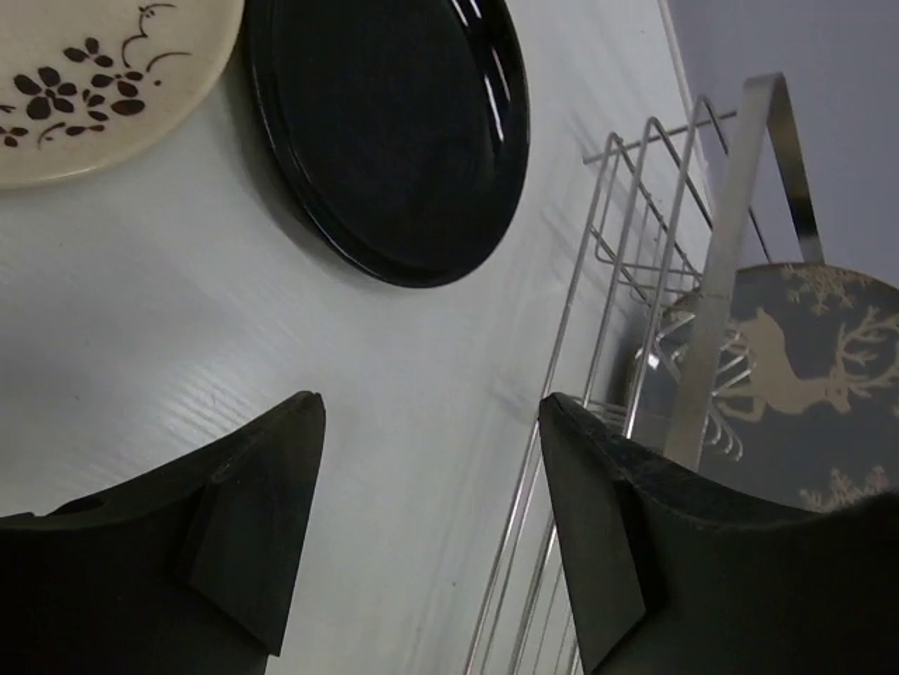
If the rack at (641, 256) were pushed to the right in the image, would it end up nearer the photo's centre? Return JSON.
Answer: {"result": "no"}
For someone behind the camera facing the same way, is the rack at (641, 256) on their left-hand side? Return JSON.
Answer: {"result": "no"}
